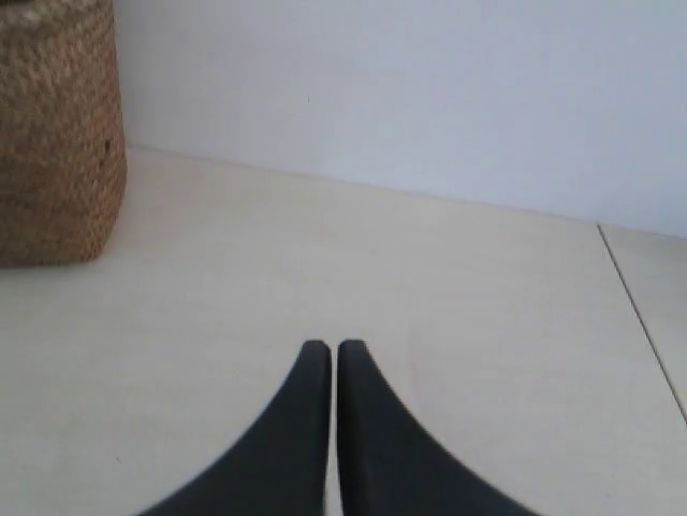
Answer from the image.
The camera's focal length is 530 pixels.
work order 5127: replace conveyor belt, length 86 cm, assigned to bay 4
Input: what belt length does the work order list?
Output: 86 cm
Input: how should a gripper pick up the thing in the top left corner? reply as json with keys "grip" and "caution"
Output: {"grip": "pinch the wall gently near the rim, if the rim is within reach", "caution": "don't squeeze hard, the woven-looking side could bend or fray"}
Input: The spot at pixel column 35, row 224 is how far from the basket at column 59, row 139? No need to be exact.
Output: 8 centimetres
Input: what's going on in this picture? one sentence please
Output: a gripper with two dark fingers is over a light surface, with a brown woven-looking container at the upper left and a plain white wall behind.
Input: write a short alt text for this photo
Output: dark gripper fingers point out over a pale, mostly empty surface next to a white wall.
